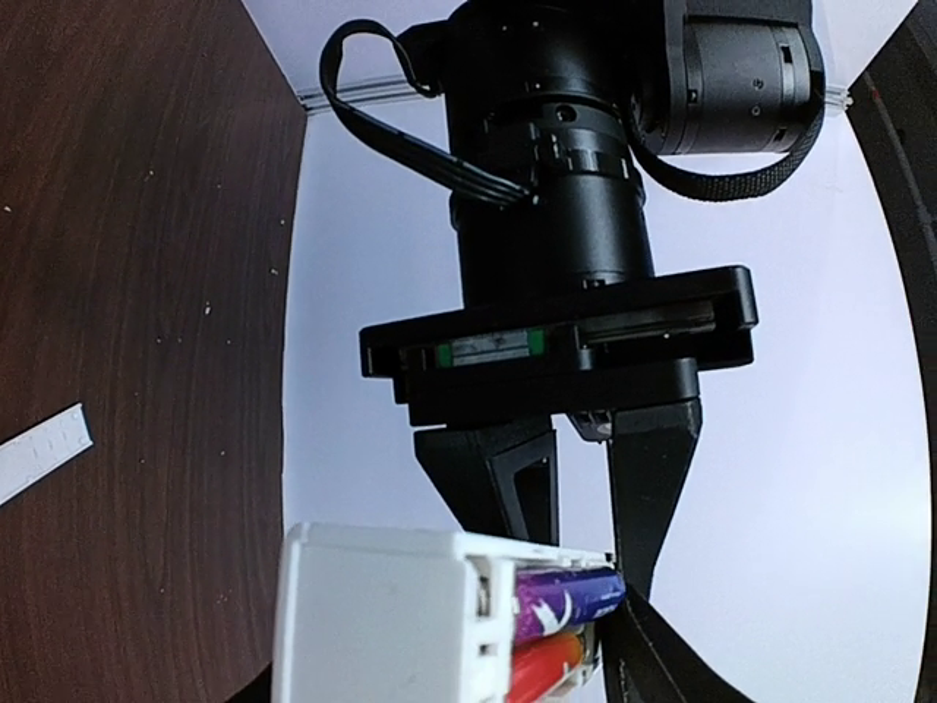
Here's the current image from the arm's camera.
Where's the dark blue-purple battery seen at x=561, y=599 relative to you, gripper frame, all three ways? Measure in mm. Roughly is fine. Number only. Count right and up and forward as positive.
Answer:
10, 30, -20
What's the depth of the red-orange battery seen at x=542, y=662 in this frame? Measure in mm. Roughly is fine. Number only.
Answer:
61
